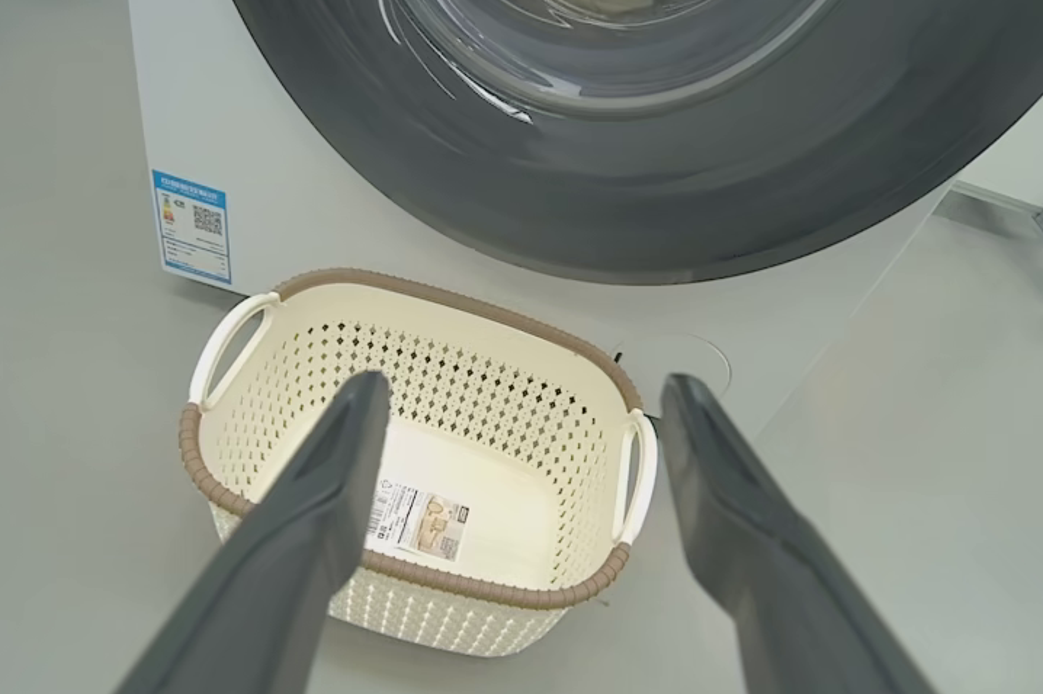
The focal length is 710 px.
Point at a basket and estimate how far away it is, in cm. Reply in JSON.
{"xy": [517, 427], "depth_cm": 61.4}
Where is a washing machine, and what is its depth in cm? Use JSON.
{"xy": [596, 42], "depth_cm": 47.6}
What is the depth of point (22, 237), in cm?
70.2
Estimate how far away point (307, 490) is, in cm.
8.5
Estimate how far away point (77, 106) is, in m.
0.887
